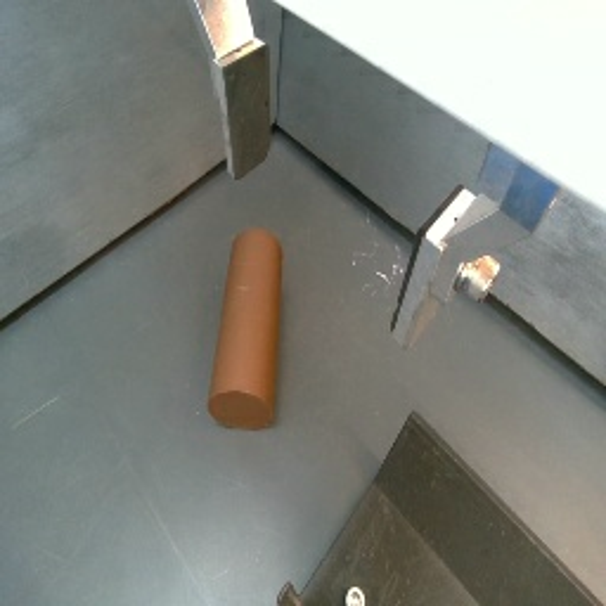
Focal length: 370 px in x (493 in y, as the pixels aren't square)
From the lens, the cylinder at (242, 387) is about eight inches away.
